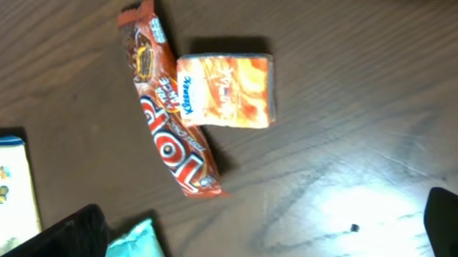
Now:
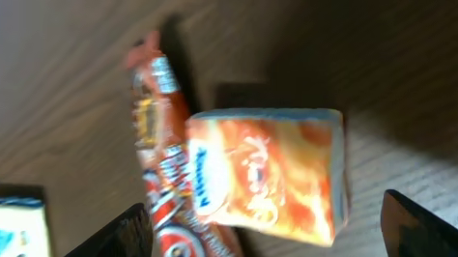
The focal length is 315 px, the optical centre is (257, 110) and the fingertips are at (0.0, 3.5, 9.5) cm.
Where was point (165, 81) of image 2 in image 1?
[158, 35]
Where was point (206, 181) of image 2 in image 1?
[190, 97]
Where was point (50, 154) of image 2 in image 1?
[33, 97]
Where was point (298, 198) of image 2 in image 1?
[248, 102]
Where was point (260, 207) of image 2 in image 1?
[225, 110]
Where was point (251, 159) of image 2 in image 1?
[221, 82]
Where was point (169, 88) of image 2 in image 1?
[161, 39]
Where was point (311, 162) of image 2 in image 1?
[257, 80]
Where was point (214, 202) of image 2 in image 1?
[196, 110]
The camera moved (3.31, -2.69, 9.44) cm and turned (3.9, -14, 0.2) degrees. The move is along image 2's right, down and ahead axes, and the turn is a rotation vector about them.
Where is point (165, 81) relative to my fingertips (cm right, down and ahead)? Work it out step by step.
In image 1: (158, 35)
Lens distortion: small
With the camera's turn undone = (158, 35) rotated by (-3.9, 14, -0.2) degrees = (239, 60)
Shift in x = 239 − 165 = 74 px
Pixels from centre = 239 − 257 = -18 px
Depth = (focal length × move right − pixels from centre × move ahead) ÷ shift = (315 × 3.31 − (-18) × 9.44) ÷ 74 = (1042.65 − (-169.92)) ÷ 74 = 1212.57 ÷ 74 = 16.4 cm
Right of the camera = (x − centre x) × depth ÷ focal length = (165 − 257) × 16.4 ÷ 315 = -4.8 cm
Down from the camera = (y − centre y) × depth ÷ focal length = (81 − 110) × 16.4 ÷ 315 = -1.5 cm
Offset = (right, down, depth) − fingertips = (-4.8, -1.5, 16.4) − (0.0, 3.5, 9.5) = (-4.8, -5.0, 6.9) cm
Would closing now pinch that exact spot? no
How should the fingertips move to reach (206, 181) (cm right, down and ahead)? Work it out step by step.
In image 1: (190, 97)
Lens distortion: small
With the camera's turn undone = (190, 97) rotated by (-3.9, 14, -0.2) degrees = (268, 119)
Shift in x = 268 − 206 = 62 px
Pixels from centre = 268 − 257 = 11 px
Depth = (focal length × move right − pixels from centre × move ahead) ÷ shift = (315 × 3.31 − 11 × 9.44) ÷ 62 = (1042.65 − 103.84) ÷ 62 = 938.81 ÷ 62 = 15.1 cm
Right of the camera = (x − centre x) × depth ÷ focal length = (206 − 257) × 15.1 ÷ 315 = -2.4 cm
Down from the camera = (y − centre y) × depth ÷ focal length = (181 − 110) × 15.1 ÷ 315 = 3.4 cm
Offset = (right, down, depth) − fingertips = (-2.4, 3.4, 15.1) − (0.0, 3.5, 9.5) = (-2.4, -0.1, 5.6) cm
Would closing now pinch that exact spot? no
